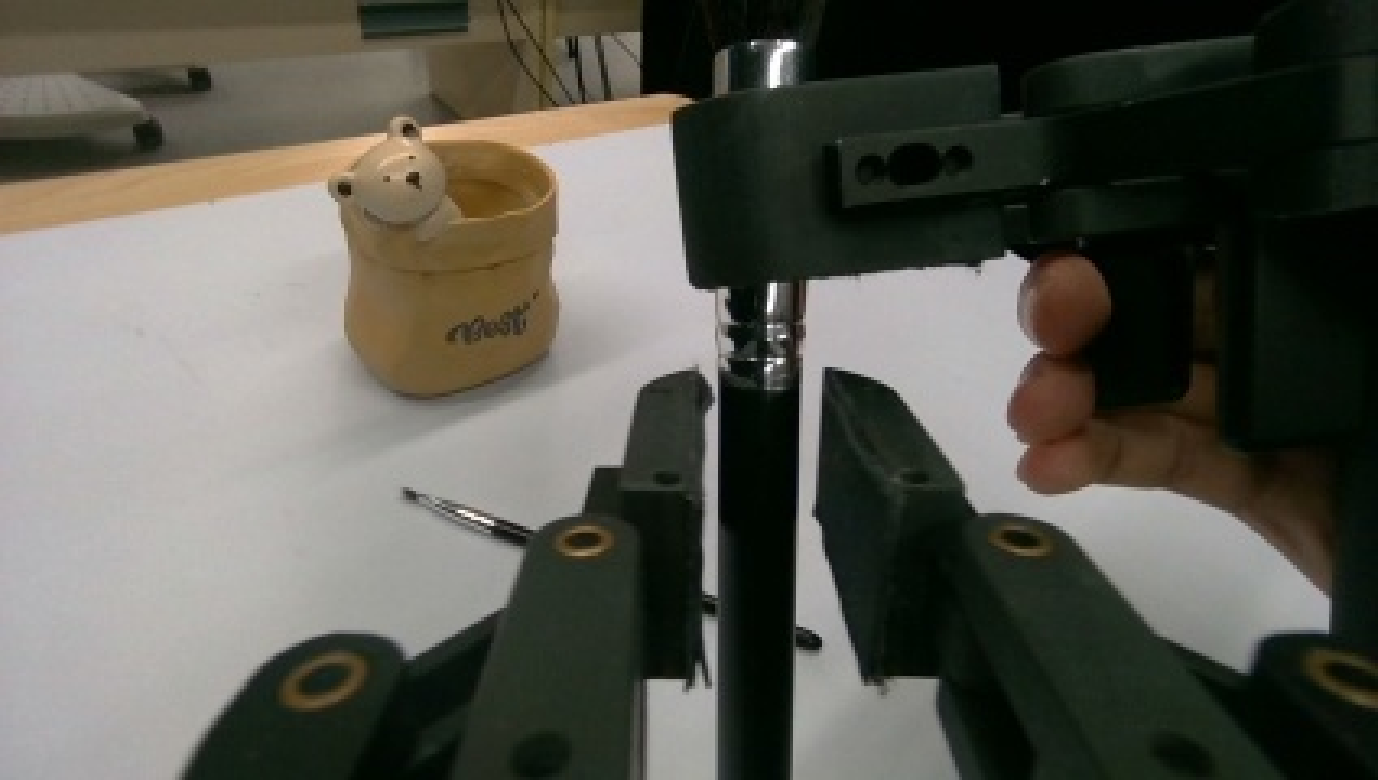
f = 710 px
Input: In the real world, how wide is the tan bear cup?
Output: I'd put it at 71 millimeters.
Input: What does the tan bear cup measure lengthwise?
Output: It measures roughly 100 millimeters.
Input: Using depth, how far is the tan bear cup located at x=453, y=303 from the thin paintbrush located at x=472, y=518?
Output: About 78 millimeters apart.
